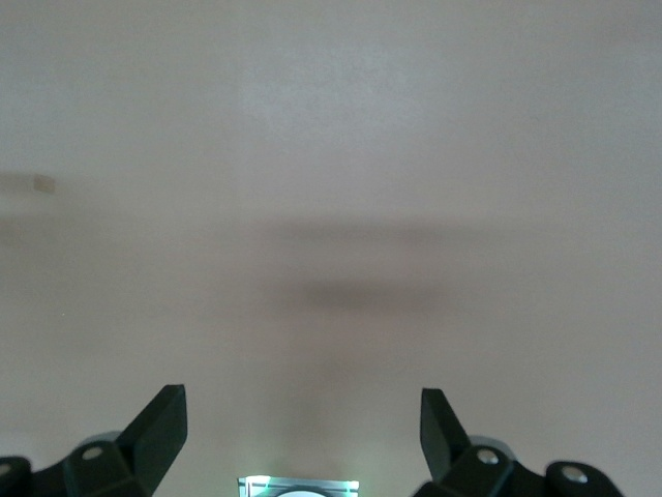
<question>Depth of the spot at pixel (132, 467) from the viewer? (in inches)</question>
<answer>4.5 inches</answer>
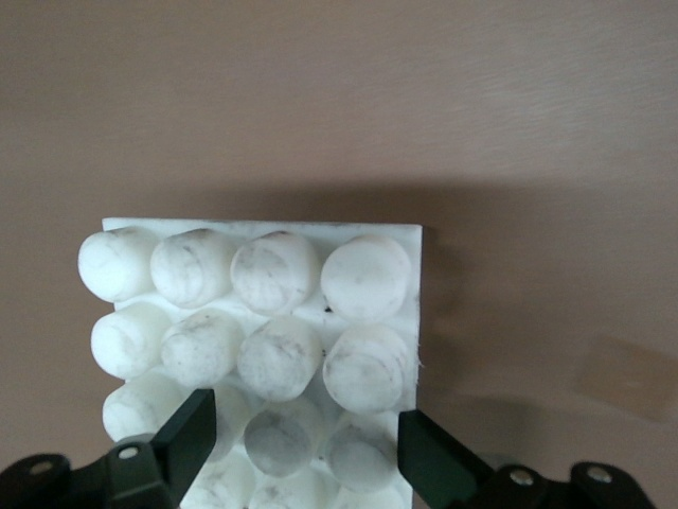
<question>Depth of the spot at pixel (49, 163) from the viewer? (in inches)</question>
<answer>6.8 inches</answer>
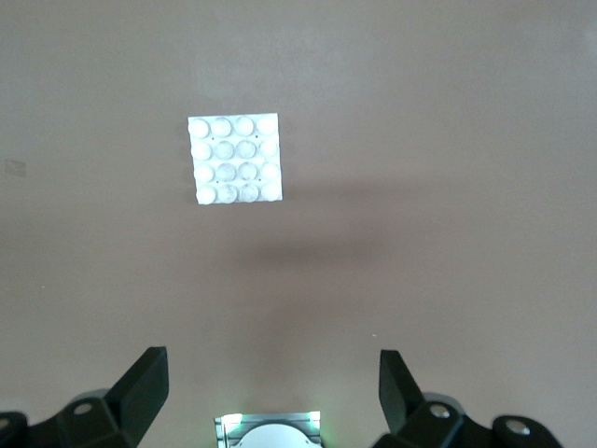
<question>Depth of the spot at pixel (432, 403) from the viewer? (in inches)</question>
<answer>4.3 inches</answer>
